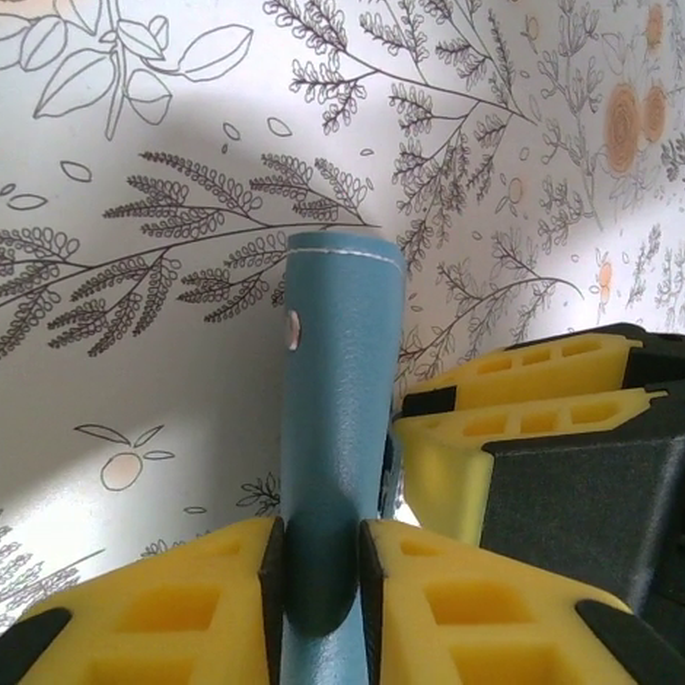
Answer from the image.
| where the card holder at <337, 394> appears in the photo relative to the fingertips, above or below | Above. |
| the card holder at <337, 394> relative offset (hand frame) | Right: 0.2 cm, up: 2.7 cm, forward: 0.4 cm. |
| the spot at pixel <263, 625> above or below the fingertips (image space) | Below. |
